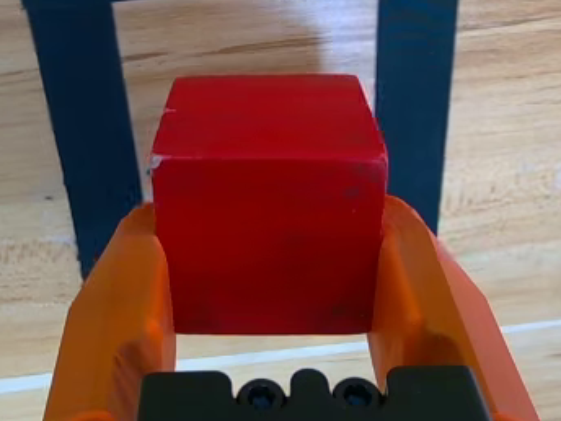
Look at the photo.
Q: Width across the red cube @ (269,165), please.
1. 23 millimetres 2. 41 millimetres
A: 2
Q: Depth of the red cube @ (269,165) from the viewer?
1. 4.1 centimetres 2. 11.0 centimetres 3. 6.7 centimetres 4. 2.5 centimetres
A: 2
